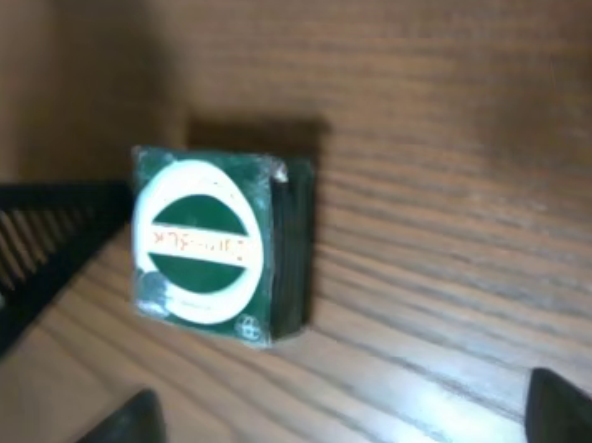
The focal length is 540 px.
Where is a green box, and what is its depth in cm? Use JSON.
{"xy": [224, 208], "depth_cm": 17.5}
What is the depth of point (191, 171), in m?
0.18
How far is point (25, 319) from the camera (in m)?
0.19
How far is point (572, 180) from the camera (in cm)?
14.8
